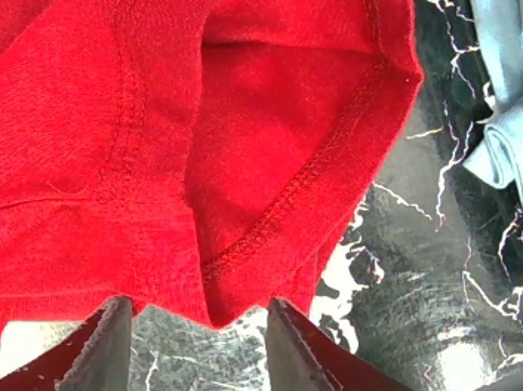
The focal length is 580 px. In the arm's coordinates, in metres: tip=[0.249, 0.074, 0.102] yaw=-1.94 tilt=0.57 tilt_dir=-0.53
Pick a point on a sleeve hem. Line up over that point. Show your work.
Sleeve hem: at (301, 185)
Spot straight below the gripper: (183, 254)
Offset right in the image ~ 0.046 m
Offset up in the image ~ 0.017 m
Image right, in the arm's axes = (cos(yaw), sin(yaw)) = (cos(-1.94), sin(-1.94)) = (-0.361, -0.933)
Image up, in the arm's axes = (-sin(yaw), cos(yaw)) = (0.933, -0.361)
Move = offset right * image right + offset up * image up = 0.046 * (-0.361, -0.933) + 0.017 * (0.933, -0.361) = (-0.001, -0.049) m
New position = tip + move = (0.249, 0.074) + (-0.001, -0.049) = (0.248, 0.025) m
Distance to move = sqrt((-0.001)**2 + (-0.049)**2) = 0.049 m
Lined up before the move (within 0.02 m)? 0.049 >= 0.02, so no
